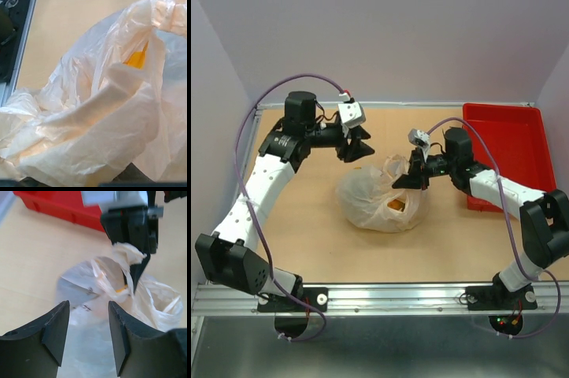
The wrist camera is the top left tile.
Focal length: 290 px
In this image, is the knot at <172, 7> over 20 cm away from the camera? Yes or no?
no

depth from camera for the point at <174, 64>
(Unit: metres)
0.224 m

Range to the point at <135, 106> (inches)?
3.4 in

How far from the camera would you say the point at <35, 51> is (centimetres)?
49.4 cm

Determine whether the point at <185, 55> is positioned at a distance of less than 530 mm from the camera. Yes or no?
yes

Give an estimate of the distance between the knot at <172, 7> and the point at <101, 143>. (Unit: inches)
2.9 in

